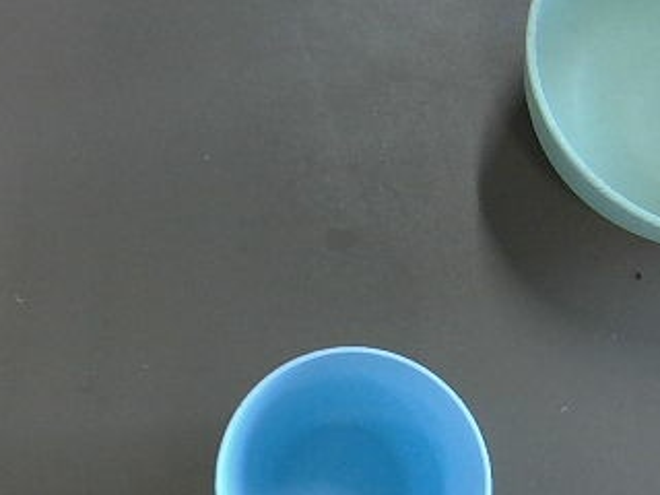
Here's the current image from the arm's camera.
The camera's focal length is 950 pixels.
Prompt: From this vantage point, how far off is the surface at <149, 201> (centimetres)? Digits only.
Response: 37

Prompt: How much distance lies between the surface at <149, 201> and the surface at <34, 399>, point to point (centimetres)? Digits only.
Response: 9

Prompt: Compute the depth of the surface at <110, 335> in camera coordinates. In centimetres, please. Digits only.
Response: 36

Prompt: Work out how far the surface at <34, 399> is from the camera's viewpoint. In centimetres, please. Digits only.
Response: 35

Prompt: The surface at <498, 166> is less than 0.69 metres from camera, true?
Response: yep

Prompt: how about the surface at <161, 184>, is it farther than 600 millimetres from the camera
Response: nope

